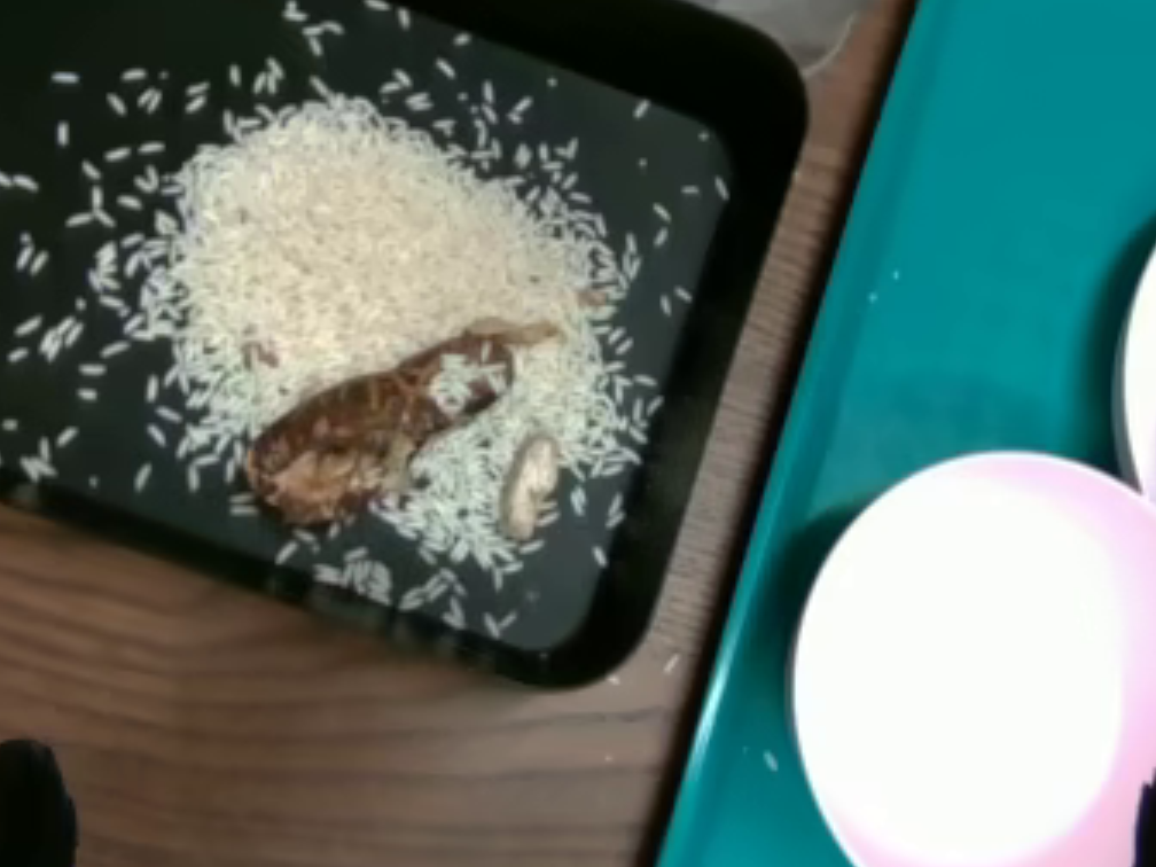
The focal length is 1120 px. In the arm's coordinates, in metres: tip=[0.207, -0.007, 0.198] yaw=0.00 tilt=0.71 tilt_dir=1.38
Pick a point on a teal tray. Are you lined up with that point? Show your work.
Teal tray: at (1143, 36)
Going straight down, the gripper lands at: (475, 724)
Error right in the image: about 0.213 m
Error up in the image: about 0.223 m
Image right, in the arm's axes = (cos(yaw), sin(yaw)) = (cos(0.00), sin(0.00)) = (1.000, 0.000)
Image up, in the arm's axes = (-sin(yaw), cos(yaw)) = (0.000, 1.000)
Move = error right * image right + error up * image up = 0.213 * (1.000, 0.000) + 0.223 * (0.000, 1.000) = (0.213, 0.223) m
Goal = tip + move = (0.207, -0.007) + (0.213, 0.223) = (0.420, 0.216) m
Length of the move = sqrt(0.213^2 + 0.223^2) = 0.308 m
Lined up (within 0.02 m)? 0.308 >= 0.02, so no
